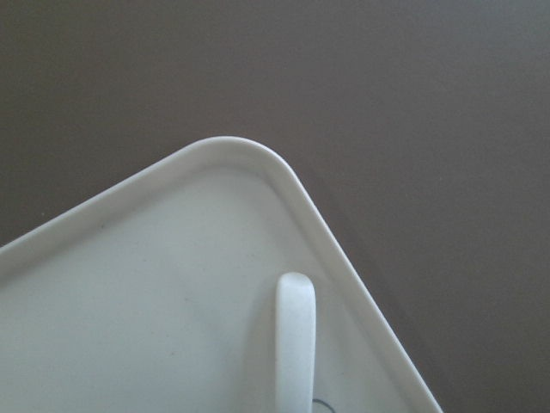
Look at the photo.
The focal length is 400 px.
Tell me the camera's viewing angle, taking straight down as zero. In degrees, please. ~10 deg
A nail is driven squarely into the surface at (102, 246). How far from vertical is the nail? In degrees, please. ~0 deg
